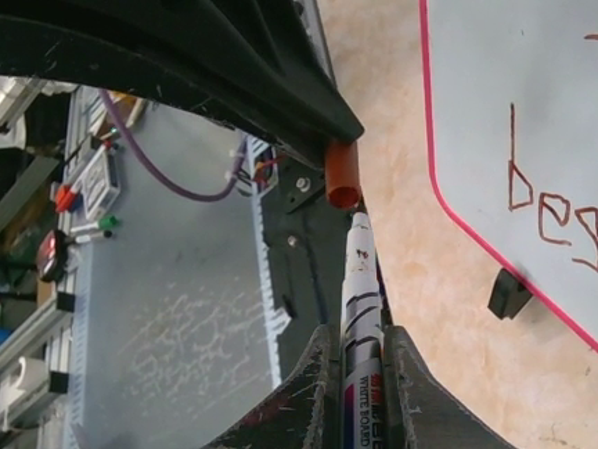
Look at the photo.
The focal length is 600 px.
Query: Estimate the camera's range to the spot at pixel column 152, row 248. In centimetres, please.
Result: It's roughly 76.5 cm from the lens.
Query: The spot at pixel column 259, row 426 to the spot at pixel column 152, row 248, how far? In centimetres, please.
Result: Just about 70.1 cm.
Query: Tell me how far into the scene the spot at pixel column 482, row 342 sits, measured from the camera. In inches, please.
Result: Close to 14.9 in.
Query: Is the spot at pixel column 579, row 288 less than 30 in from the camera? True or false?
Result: true
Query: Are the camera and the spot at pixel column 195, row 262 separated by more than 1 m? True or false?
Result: false
